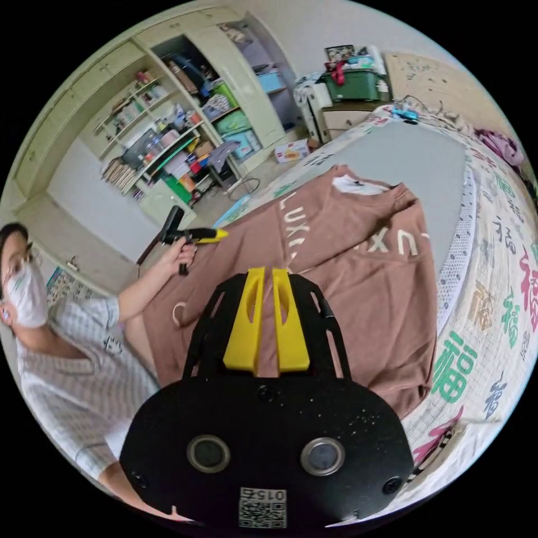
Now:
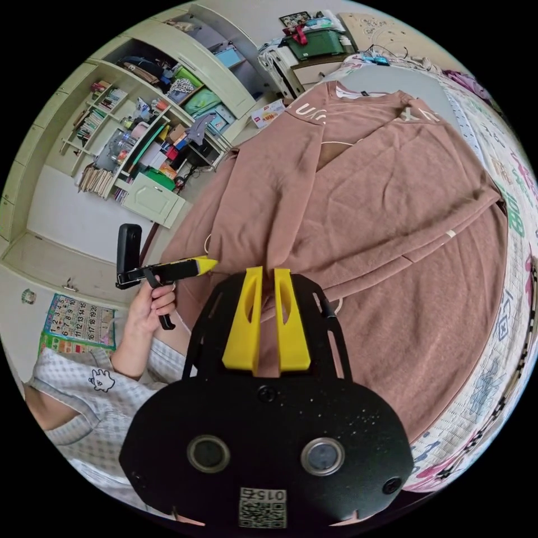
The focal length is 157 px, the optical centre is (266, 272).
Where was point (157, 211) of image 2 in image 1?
hidden
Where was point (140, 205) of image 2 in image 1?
[154, 210]
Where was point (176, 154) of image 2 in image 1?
[198, 169]
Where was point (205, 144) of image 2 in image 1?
[225, 168]
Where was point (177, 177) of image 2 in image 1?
[196, 190]
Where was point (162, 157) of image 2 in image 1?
[185, 169]
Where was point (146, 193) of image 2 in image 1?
[161, 200]
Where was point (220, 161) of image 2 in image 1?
[236, 188]
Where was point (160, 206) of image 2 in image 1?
hidden
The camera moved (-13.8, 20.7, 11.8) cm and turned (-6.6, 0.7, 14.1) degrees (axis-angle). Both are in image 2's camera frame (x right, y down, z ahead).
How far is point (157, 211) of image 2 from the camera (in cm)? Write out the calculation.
Match in image 1: hidden, so can't triangulate
Depth ≈ 169.8 cm
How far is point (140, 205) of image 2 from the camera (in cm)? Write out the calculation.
Match in image 1: (154, 210)
Lens distortion: too large to triangulate
Depth ≈ 150.5 cm
